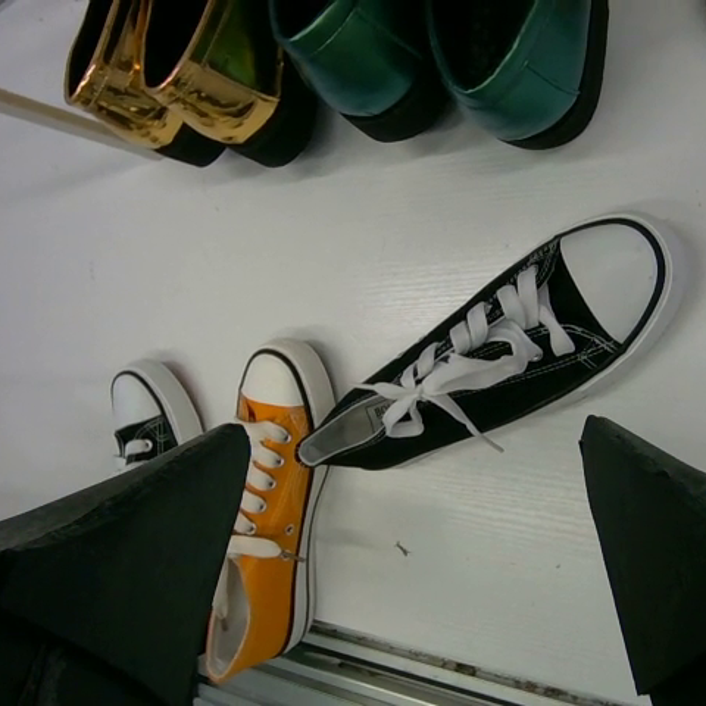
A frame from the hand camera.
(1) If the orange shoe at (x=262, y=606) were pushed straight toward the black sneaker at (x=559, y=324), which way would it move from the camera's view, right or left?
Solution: right
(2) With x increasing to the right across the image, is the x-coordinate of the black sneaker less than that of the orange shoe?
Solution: no
